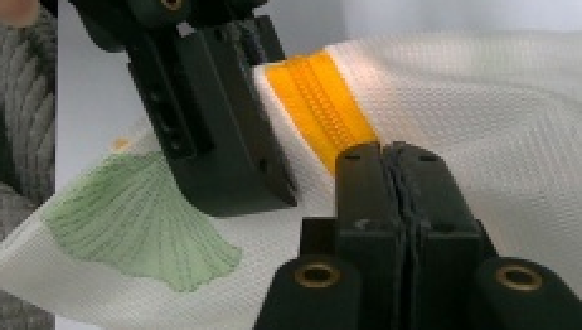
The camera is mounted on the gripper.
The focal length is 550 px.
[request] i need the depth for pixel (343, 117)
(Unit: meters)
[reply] 0.103 meters.
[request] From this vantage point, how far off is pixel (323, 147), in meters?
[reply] 0.103 meters.
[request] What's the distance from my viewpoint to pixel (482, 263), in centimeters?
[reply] 7.0 centimeters.
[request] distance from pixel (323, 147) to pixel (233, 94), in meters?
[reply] 0.021 meters.
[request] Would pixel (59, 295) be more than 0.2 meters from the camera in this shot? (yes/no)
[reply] No.
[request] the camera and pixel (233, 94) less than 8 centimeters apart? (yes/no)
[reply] No.
